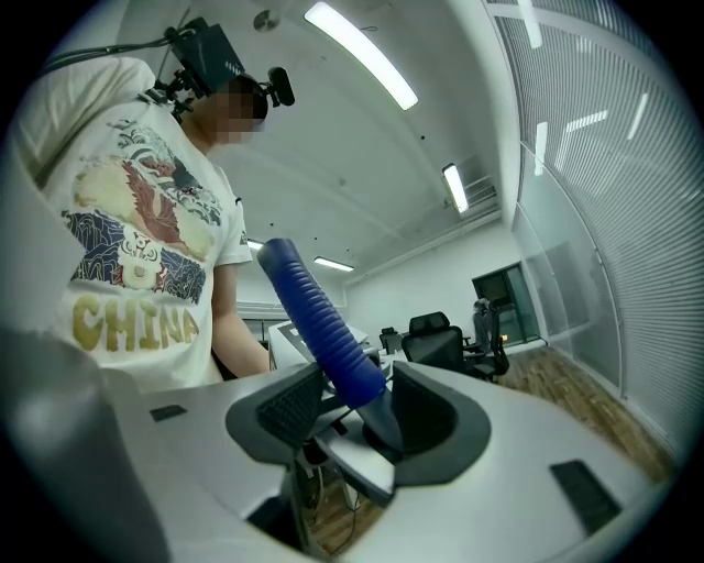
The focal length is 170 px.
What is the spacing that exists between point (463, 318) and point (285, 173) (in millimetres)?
4977

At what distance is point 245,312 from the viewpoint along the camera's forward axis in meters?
3.86

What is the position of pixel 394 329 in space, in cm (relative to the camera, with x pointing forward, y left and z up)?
(486.3, -122.2, -148.3)

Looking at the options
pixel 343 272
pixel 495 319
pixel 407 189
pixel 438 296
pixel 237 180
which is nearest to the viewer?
pixel 495 319

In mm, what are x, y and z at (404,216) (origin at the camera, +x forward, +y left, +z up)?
(4032, -1294, 1677)

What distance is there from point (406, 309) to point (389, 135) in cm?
420.4

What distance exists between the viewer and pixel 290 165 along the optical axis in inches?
93.07

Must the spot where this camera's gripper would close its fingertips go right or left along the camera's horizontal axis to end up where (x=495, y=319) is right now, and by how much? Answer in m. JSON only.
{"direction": "right", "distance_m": 1.751}

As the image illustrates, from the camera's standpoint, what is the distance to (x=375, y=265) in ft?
18.40

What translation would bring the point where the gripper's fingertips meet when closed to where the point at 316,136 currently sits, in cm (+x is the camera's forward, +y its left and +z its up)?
(191.0, 56.9, 223.9)

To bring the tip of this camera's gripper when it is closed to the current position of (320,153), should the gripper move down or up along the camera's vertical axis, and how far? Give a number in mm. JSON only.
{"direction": "up", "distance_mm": 2132}

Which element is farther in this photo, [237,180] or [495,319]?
[237,180]

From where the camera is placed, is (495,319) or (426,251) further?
(426,251)

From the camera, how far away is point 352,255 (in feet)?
17.51

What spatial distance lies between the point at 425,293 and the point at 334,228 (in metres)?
2.99

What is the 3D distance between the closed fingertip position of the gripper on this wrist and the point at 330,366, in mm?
19

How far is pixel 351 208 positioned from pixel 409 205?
145.2 centimetres

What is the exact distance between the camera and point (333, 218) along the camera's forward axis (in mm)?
3667

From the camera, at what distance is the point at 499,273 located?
10.921ft

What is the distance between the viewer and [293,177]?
2.52m

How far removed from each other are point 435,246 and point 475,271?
1279 millimetres

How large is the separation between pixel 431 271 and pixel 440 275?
0.904 ft

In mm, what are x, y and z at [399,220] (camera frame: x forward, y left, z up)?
(4166, -1209, 1601)

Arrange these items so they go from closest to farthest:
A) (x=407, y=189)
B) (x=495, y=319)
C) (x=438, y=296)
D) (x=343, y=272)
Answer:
(x=495, y=319) → (x=407, y=189) → (x=438, y=296) → (x=343, y=272)

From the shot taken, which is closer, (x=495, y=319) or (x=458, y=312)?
(x=495, y=319)

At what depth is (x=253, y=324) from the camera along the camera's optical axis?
13.338ft

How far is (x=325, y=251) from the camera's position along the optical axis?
15.832ft
